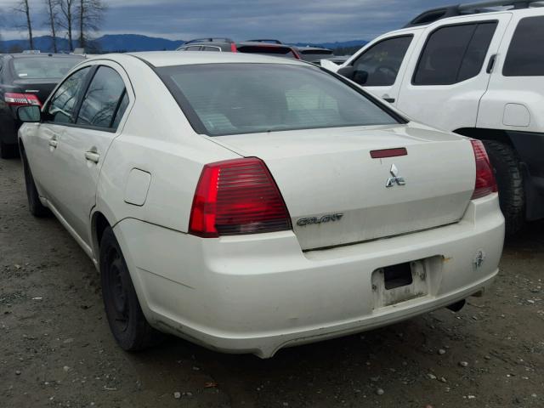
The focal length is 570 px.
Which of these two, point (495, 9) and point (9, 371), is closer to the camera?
point (9, 371)

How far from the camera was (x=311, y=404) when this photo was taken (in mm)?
2533

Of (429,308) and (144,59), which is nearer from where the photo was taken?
(429,308)

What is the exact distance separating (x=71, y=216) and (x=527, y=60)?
3.51 meters

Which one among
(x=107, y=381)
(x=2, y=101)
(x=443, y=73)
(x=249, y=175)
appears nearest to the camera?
(x=249, y=175)

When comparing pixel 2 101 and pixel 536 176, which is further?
pixel 2 101

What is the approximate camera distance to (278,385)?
2686 millimetres

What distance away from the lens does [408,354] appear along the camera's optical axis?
2.96 meters

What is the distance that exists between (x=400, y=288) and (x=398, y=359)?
0.66 m

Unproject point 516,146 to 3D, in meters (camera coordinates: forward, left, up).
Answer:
(4.25, -1.84, 0.43)

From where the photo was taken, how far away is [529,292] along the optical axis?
377cm

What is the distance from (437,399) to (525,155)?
7.71 feet

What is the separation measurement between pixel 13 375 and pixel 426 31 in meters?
4.52

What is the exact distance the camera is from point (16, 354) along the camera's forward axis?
2973 mm

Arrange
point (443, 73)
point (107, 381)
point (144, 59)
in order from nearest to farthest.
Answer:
point (107, 381), point (144, 59), point (443, 73)

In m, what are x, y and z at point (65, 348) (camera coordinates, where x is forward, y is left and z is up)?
(3.03, 1.11, -0.77)

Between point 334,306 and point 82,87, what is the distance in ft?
8.39

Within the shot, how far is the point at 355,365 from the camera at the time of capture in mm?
2855

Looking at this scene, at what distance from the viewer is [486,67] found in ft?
15.1

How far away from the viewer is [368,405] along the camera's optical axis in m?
2.53

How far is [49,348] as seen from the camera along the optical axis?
304cm

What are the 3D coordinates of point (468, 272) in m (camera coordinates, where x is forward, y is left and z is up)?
(2.59, -0.90, -0.31)

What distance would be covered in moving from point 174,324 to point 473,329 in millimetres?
1803
